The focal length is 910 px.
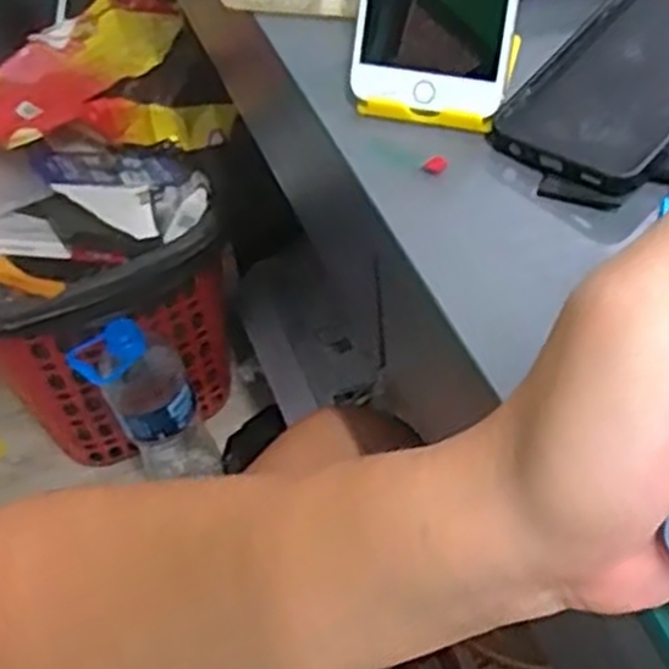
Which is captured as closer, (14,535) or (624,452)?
(624,452)

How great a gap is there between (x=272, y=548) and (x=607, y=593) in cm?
10.1

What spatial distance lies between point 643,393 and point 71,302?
0.76m

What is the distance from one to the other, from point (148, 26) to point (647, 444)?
37.68 inches

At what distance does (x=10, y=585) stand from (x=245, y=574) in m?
0.10

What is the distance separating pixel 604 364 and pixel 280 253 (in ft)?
3.40

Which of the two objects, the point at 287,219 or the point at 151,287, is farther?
the point at 287,219

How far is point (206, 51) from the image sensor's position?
3.319ft

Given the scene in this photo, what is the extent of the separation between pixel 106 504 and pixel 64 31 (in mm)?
862

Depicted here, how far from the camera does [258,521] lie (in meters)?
0.29

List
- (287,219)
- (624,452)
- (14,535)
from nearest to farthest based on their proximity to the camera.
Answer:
(624,452)
(14,535)
(287,219)

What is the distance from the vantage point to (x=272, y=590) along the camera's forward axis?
290 mm

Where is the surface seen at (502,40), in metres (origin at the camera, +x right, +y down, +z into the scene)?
(0.080, -0.140, 0.421)

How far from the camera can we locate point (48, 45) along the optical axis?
1.06 meters

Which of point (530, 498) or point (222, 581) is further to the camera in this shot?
point (222, 581)

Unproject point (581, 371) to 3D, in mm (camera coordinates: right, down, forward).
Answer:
(58, 9, 211)

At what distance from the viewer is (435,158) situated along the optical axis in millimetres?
420

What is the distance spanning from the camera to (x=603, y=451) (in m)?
0.21

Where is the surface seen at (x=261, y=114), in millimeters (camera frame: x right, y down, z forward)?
(-77, -235, 965)

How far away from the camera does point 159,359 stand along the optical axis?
100.5 cm

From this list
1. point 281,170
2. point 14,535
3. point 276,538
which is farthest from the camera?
point 281,170

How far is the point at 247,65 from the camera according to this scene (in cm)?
101.4

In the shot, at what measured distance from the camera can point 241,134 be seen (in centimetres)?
101.3
